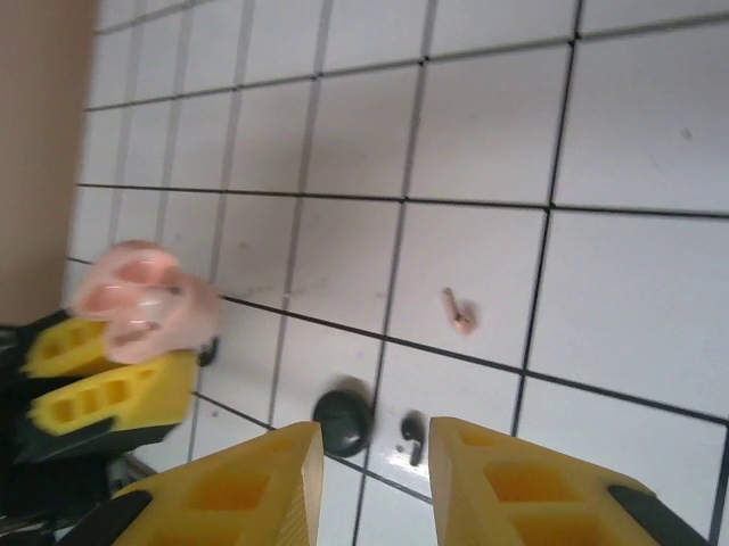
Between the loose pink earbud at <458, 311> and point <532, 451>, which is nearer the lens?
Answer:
Point <532, 451>.
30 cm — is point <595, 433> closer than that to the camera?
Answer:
Yes.
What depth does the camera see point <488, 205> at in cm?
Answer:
28.8 cm.
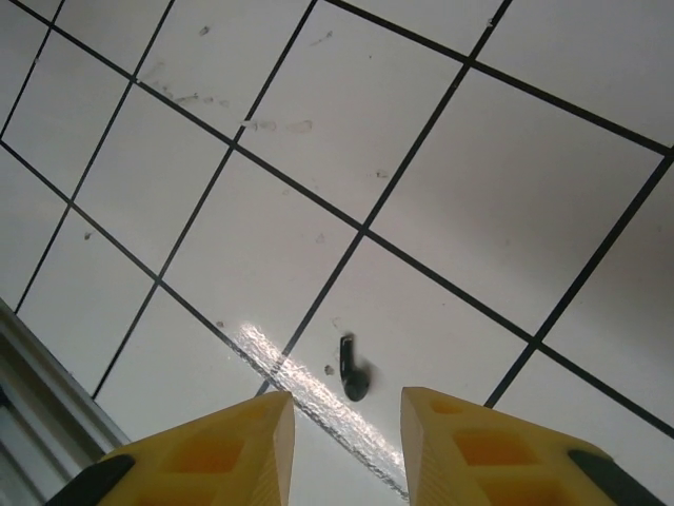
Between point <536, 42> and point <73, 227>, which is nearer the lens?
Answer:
Point <536, 42>.
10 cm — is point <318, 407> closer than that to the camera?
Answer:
No.
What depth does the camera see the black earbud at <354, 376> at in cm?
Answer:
21.6 cm.
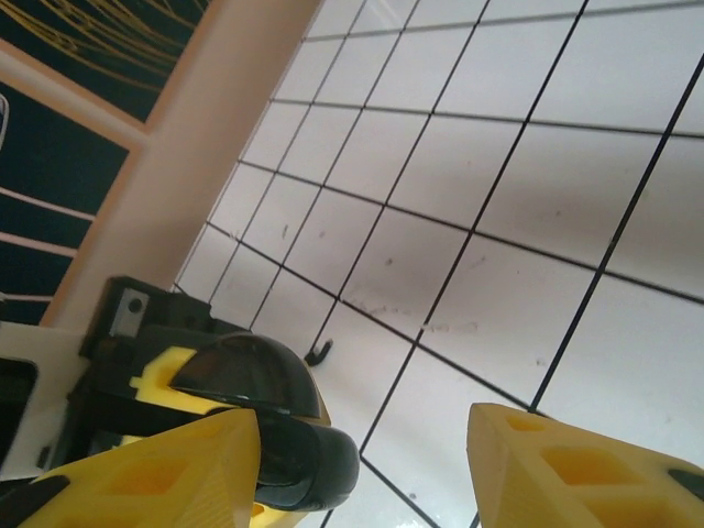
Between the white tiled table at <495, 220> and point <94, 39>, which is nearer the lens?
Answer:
The white tiled table at <495, 220>.
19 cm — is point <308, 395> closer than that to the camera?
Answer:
Yes.
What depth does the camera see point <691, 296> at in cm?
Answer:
24.5 cm.
